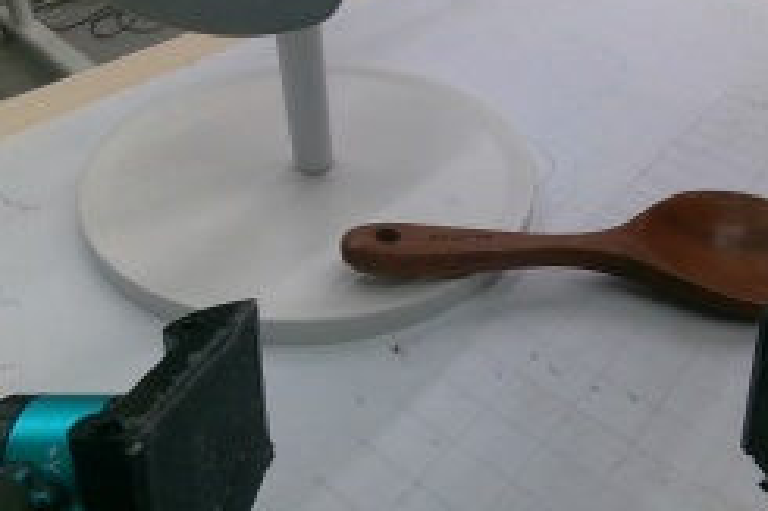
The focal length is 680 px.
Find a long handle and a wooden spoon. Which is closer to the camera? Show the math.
Long handle: at (402, 252), depth ~ 25.4 cm
Wooden spoon: at (728, 252), depth ~ 29.4 cm
Compare the depths: 25.4 < 29.4
Closer: long handle
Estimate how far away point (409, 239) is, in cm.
25.9
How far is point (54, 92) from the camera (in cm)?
39.2
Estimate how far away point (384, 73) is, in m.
0.390
